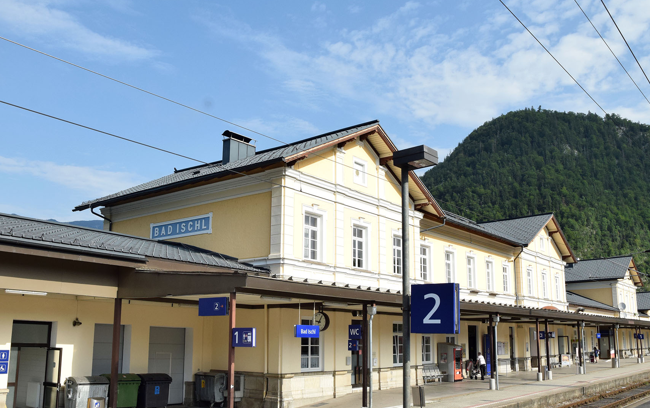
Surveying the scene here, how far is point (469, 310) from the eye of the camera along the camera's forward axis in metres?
19.3

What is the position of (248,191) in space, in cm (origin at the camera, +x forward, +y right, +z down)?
(1748, -236, -38)

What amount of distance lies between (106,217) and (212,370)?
8.06 meters

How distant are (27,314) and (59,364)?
1.48 metres

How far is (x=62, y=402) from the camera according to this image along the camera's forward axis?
13.9m

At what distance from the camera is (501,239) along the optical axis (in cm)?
2974

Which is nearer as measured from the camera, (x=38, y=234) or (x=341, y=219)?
(x=38, y=234)

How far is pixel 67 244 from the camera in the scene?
1221 centimetres

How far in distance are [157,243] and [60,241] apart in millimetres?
5168

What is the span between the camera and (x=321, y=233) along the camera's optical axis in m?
17.9

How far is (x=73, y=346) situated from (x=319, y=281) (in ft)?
22.5

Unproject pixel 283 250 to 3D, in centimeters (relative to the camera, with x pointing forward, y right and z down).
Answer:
(1624, -119, 133)

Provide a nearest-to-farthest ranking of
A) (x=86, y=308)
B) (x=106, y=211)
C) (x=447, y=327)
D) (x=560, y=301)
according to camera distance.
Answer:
(x=447, y=327) → (x=86, y=308) → (x=106, y=211) → (x=560, y=301)

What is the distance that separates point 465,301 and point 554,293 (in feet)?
69.3

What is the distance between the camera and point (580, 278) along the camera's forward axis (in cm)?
5312

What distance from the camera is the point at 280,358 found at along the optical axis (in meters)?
15.9

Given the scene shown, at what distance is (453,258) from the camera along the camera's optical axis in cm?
2672

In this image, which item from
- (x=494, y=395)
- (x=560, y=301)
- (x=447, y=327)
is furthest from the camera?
(x=560, y=301)

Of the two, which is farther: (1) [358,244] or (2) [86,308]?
(1) [358,244]

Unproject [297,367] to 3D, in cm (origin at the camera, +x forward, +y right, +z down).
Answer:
(1642, -79, 472)

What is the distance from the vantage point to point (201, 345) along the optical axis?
57.5ft

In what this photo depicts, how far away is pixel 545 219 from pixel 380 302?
24.1 meters
